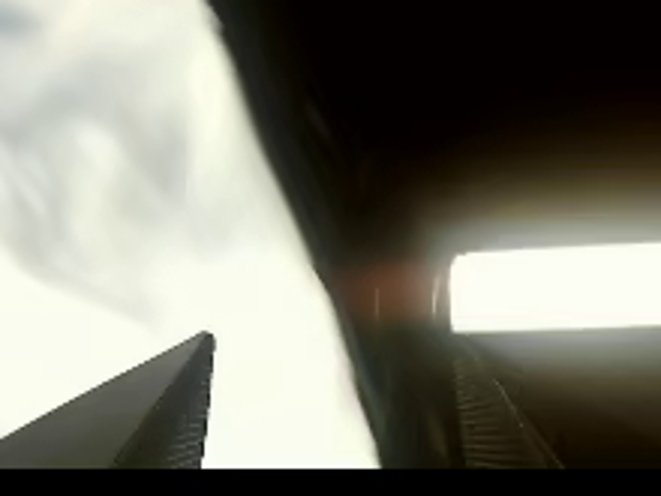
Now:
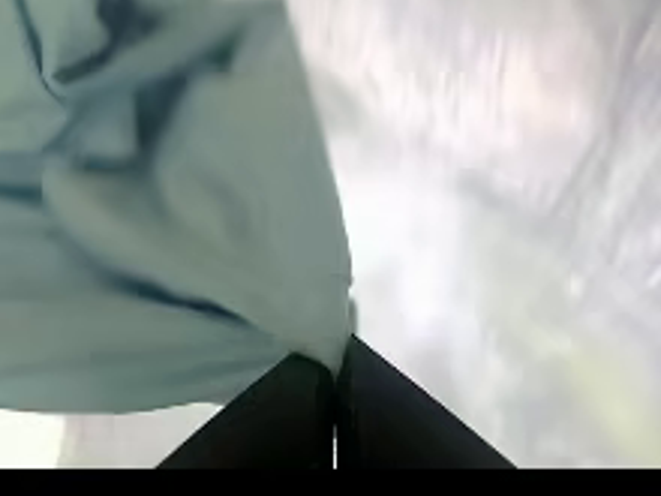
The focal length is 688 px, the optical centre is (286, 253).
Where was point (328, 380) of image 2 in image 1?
on the gripper
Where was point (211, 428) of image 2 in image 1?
on the gripper
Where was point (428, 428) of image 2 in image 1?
on the gripper
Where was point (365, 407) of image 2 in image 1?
on the gripper
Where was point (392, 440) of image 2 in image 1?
on the gripper
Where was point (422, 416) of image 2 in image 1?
on the gripper
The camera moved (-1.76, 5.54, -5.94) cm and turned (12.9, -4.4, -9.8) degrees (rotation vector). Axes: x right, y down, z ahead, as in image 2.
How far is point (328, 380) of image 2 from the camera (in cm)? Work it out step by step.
In image 1: it moves with the camera, so can't triangulate
Depth by eye ≈ 14.5 cm
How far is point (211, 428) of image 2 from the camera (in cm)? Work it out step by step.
In image 1: it moves with the camera, so can't triangulate
Depth by eye ≈ 11.4 cm
